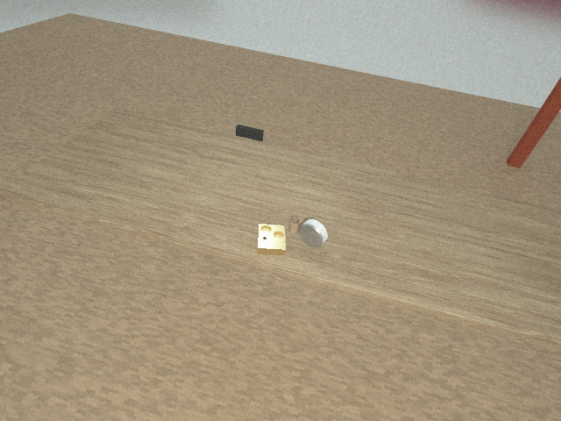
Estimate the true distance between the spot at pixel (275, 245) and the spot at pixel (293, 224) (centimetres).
10
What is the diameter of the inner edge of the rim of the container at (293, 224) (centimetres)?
3
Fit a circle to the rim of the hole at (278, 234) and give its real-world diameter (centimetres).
3
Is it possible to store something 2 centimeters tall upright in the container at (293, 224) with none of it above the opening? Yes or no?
yes
